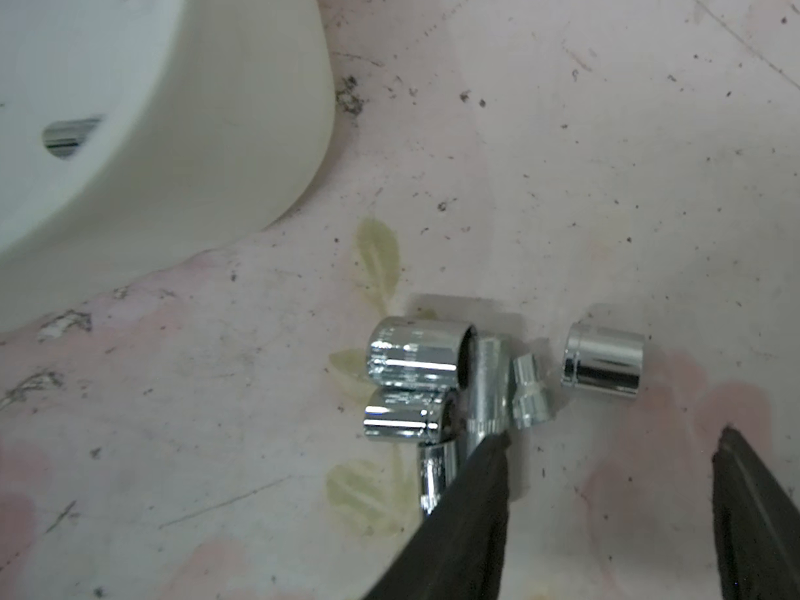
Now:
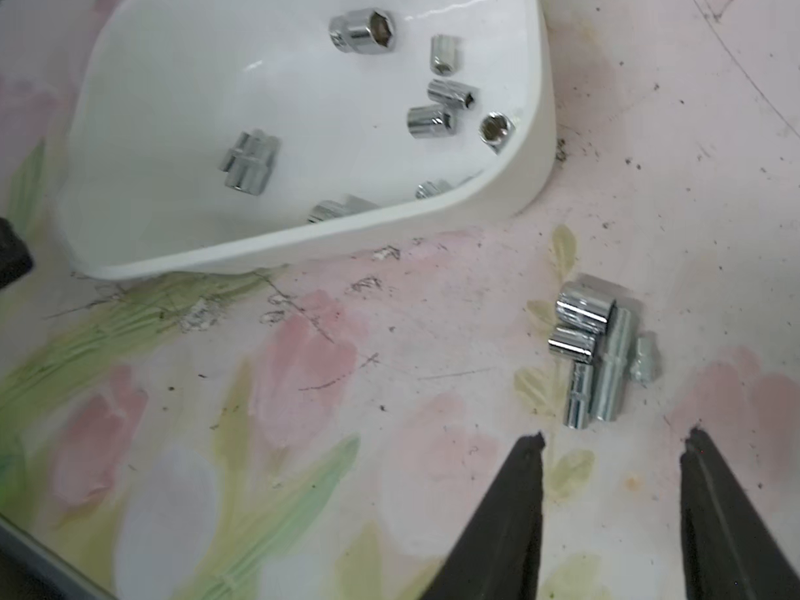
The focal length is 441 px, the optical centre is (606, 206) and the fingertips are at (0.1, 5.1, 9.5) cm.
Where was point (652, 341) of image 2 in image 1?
[543, 374]
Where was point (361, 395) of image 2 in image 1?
[56, 580]
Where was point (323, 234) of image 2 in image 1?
out of view
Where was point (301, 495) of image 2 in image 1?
out of view
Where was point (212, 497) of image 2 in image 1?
out of view
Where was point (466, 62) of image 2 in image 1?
out of view
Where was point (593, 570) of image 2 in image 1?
out of view
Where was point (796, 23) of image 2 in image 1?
out of view
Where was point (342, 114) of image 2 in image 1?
out of view
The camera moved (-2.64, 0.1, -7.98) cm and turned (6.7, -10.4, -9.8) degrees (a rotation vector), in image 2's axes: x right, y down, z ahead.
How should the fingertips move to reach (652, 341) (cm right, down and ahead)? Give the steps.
Same point in image 1: (543, 374)
Lens distortion: small
Without the rotation = (543, 374) rotated by (-6.7, 10.4, 9.8) degrees = (589, 426)
Disparity in y = 426 - 341 = 85 px
Pixels from centre = 426 - 206 = 220 px
Depth = (focal length * move down - pixels from centre * move ahead) / disparity = (441 * 0.1 - 220 * (-7.98)) / 85 = (44.1 - (-1755.6)) / 85 = 1799.7 / 85 = 21.2 cm
Right of the camera: about 2.2 cm
Down from the camera: about 6.1 cm
From the fingertips = (right, down, depth) - fingertips = (2.2, 6.1, 21.2) - (0.1, 5.1, 9.5) = (2.1, 1.0, 11.7) cm
Between the fingers? no
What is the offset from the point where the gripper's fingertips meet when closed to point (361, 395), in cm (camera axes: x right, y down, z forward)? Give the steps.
Same point in image 1: (56, 580)
Lens distortion: small
Without the rotation = (56, 580) rotated by (-6.7, 10.4, 9.8) degrees = (140, 504)
Disparity in x = 140 - 361 = -221 px
Pixels from centre = 140 - 606 = -466 px
Depth = (focal length * move right - pixels from centre * move ahead) / disparity = (441 * (-2.64) - (-466) * (-7.98)) / (-221) = (-1164.24 - 3718.68) / (-221) = -4882.92 / (-221) = 22.1 cm
Right of the camera: about -12.3 cm
Down from the camera: about 8.9 cm
From the fingertips = (right, down, depth) - fingertips = (-12.3, 8.9, 22.1) - (0.1, 5.1, 9.5) = (-12.4, 3.8, 12.6) cm
Between the fingers? no
